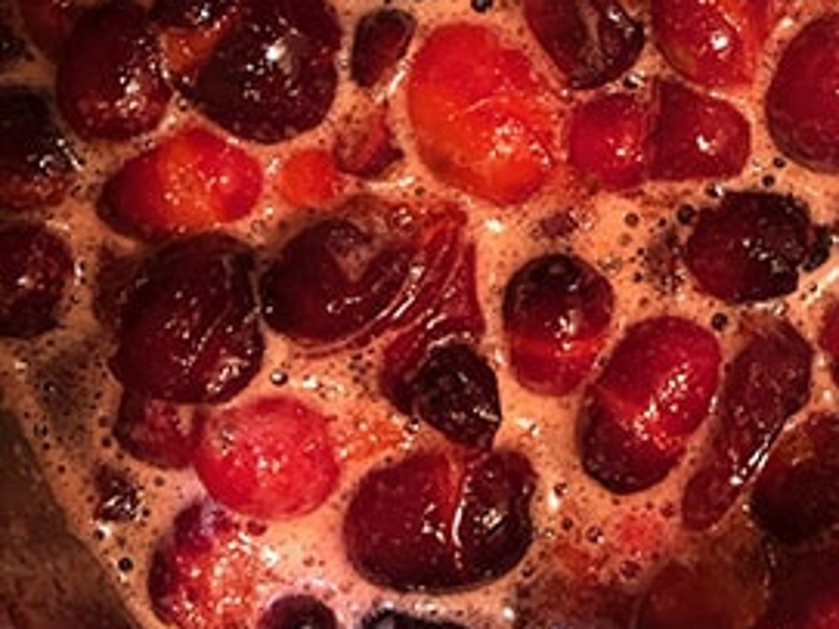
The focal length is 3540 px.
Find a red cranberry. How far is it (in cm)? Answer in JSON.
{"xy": [441, 519], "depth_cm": 37.0}
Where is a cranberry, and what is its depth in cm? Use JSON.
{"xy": [249, 38], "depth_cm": 36.5}
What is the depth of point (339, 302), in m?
0.367
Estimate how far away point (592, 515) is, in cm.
37.5
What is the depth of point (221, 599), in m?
0.371
